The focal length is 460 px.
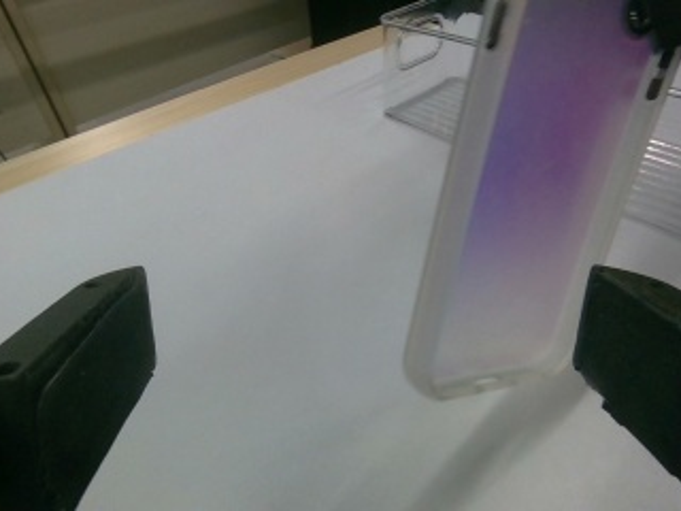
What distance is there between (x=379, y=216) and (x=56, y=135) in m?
1.35

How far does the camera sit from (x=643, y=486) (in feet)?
0.53

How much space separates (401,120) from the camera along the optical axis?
35.6 cm

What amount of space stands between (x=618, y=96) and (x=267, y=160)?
0.753 feet

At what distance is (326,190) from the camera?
0.29 m

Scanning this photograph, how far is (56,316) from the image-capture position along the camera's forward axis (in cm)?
6.9

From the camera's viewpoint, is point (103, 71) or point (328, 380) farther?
point (103, 71)

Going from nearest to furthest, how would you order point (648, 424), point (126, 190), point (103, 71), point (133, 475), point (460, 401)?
point (648, 424)
point (133, 475)
point (460, 401)
point (126, 190)
point (103, 71)

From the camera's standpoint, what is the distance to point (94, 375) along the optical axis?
0.07 meters

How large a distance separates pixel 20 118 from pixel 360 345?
1374 mm

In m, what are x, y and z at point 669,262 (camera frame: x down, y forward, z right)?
(0.004, 0.238, 0.164)

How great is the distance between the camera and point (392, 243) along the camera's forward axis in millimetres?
254

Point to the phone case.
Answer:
(535, 201)

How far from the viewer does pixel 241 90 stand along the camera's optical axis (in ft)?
1.53

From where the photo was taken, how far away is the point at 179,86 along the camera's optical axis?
1.49m

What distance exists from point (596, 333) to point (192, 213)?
239 millimetres

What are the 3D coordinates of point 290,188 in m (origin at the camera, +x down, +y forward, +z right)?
(-0.043, 0.297, -0.033)

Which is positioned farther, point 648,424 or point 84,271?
point 84,271
